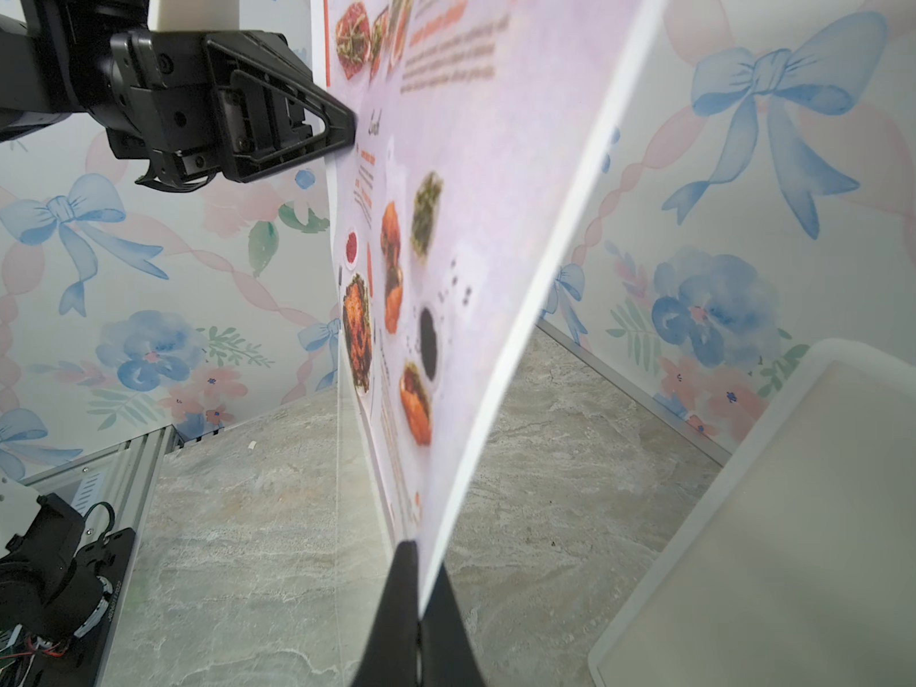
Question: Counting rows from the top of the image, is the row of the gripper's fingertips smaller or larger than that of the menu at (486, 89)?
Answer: Larger.

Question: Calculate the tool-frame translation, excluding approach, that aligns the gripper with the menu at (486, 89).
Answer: 0.009 meters to the right, 0.095 meters up.

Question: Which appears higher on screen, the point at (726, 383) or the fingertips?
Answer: The point at (726, 383).

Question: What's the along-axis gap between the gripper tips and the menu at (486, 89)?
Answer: About 0.014 meters.

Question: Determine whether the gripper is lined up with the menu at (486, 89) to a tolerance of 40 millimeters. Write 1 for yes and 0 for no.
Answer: 0

